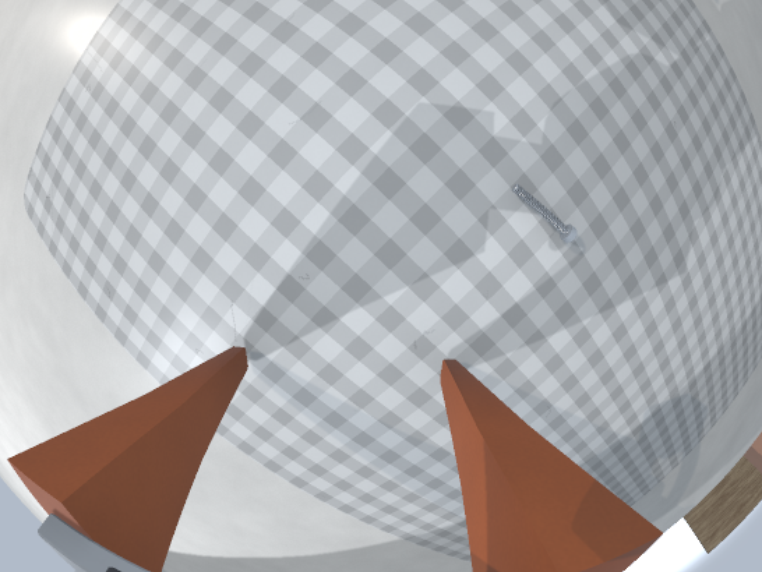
**Compute the distance from the fingertips to the bolt at <564, 230>. Use centimetres.**
About 8.3 cm.

